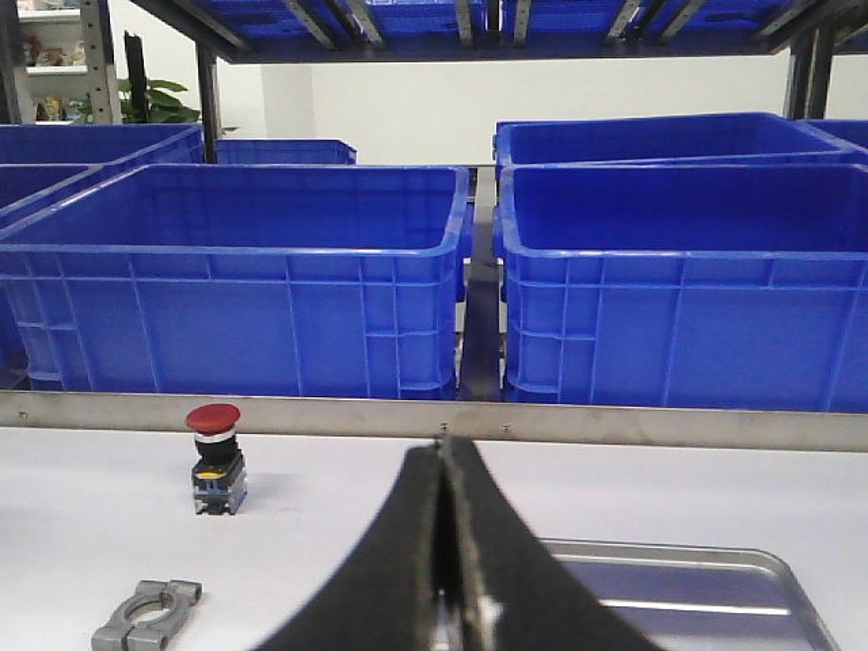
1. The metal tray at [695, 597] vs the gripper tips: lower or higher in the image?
lower
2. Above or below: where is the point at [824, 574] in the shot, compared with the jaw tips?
below
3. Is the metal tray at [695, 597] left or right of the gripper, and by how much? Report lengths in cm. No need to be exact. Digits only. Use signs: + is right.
16
